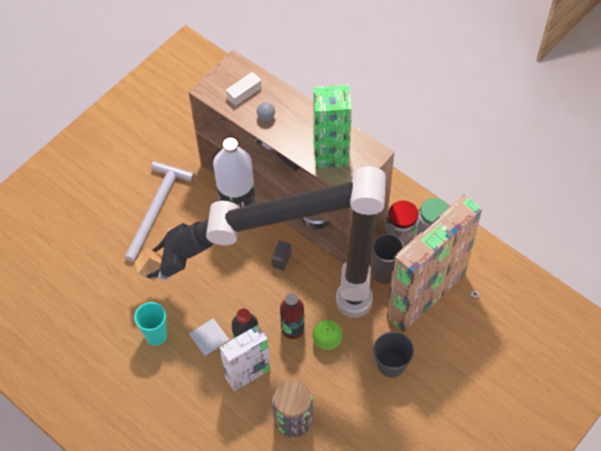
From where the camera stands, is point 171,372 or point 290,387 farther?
point 171,372

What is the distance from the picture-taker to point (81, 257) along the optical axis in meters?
2.646

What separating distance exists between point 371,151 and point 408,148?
1.270 metres

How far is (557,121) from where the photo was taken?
371.7 centimetres

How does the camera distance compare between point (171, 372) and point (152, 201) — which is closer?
point (171, 372)

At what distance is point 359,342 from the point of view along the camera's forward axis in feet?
8.280

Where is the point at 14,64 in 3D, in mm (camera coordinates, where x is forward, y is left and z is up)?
(3874, 1020, 575)

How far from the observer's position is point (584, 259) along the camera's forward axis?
11.308 ft

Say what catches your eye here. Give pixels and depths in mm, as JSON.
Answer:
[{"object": "cup", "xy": [152, 322], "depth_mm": 2529}, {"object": "bottle", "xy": [292, 317], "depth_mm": 2433}]

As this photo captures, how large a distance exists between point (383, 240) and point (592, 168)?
52.56 inches

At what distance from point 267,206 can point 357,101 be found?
1.601 m

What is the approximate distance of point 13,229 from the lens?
2.689 meters

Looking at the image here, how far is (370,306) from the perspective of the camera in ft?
8.366

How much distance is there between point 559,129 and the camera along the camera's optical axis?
370.1cm

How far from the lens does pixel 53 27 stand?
395.7 centimetres

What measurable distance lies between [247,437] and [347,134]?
0.707m

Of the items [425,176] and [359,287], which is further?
[425,176]

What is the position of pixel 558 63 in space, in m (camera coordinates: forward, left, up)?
(3.843, -0.912, 0.573)
